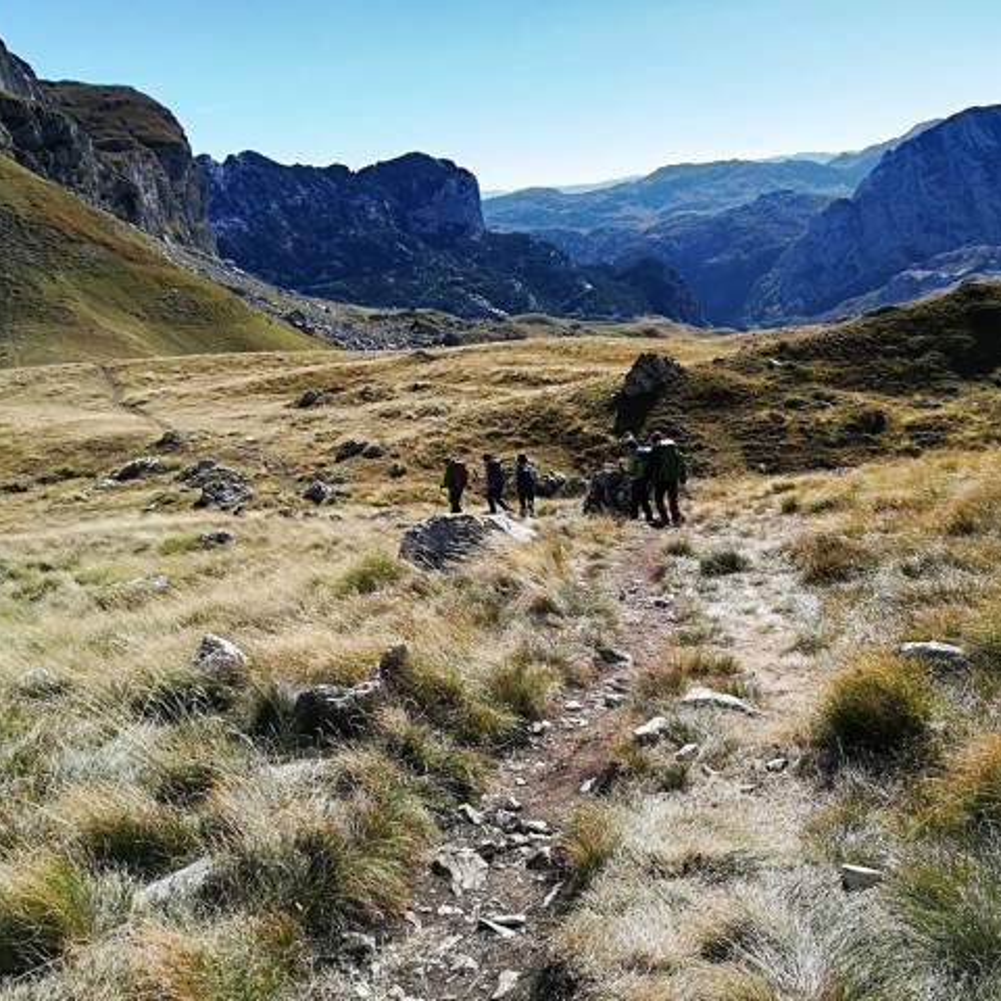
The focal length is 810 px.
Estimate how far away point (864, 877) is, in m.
4.84
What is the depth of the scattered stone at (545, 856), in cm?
594.9
